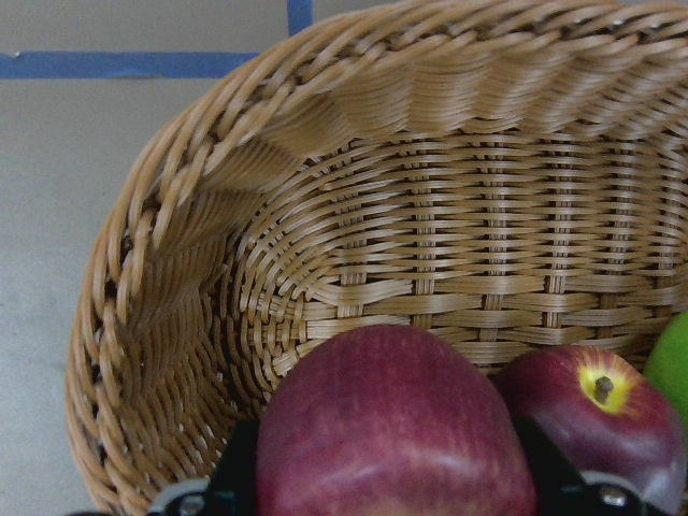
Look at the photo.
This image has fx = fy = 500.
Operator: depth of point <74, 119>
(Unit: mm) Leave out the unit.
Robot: 192
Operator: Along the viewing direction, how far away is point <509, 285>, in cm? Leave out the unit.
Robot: 23.2
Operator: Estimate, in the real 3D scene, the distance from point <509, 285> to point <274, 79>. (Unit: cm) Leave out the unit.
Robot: 14.7
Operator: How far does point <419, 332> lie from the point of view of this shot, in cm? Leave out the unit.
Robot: 14.8
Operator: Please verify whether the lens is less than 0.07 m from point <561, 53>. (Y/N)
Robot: N.
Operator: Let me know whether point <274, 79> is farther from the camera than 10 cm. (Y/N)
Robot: Y.
